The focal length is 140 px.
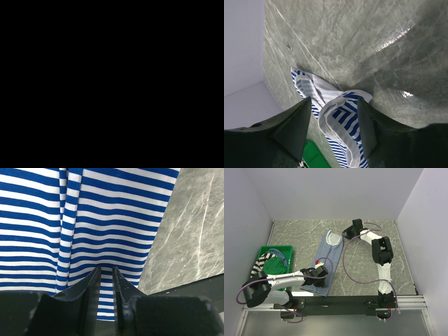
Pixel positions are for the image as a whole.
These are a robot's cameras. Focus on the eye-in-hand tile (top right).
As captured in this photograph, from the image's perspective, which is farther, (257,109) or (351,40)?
(257,109)

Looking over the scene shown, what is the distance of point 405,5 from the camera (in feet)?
0.312

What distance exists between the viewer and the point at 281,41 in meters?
0.278

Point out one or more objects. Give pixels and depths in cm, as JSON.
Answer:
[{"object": "white-edged strap", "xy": [341, 112], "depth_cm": 16.0}]

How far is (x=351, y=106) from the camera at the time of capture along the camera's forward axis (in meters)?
0.159

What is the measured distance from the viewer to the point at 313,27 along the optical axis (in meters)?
0.181

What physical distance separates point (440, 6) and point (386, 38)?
0.135 ft

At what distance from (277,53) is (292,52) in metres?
0.085

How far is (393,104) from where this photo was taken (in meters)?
0.147

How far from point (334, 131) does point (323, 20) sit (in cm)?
12.8

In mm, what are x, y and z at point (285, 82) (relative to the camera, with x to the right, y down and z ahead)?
(-158, -2, 404)

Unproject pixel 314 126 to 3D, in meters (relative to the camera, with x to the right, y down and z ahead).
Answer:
(-0.070, 0.128, 0.404)

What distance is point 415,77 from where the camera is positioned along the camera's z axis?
11.5 cm

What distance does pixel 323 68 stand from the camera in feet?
0.702

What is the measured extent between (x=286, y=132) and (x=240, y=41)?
32.9cm

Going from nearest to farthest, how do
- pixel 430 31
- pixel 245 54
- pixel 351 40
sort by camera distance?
pixel 430 31 < pixel 351 40 < pixel 245 54

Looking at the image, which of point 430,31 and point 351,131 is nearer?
point 430,31

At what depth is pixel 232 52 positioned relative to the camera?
0.334m
